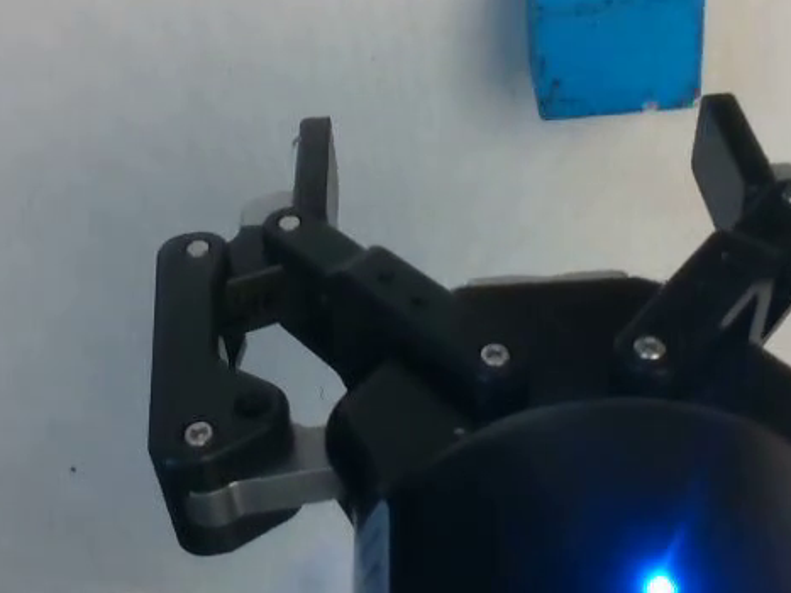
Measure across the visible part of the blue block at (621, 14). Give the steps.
True span: about 5.1 cm
Endpoints: (527, 23), (703, 8)
Apparent span = sqrt((703 - 527)^2 + (23 - 8)^2) = 177 px
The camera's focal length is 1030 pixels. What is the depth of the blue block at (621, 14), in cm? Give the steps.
Distance = focal length * true span / apparent span = 1030 * 5.1 / 177 = 29.7 cm
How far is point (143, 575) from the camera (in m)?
0.531
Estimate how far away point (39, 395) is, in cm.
47.4
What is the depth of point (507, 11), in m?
0.362
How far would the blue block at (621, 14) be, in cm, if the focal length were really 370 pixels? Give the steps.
Distance = focal length * true span / apparent span = 370 * 5.1 / 177 = 10.7 cm
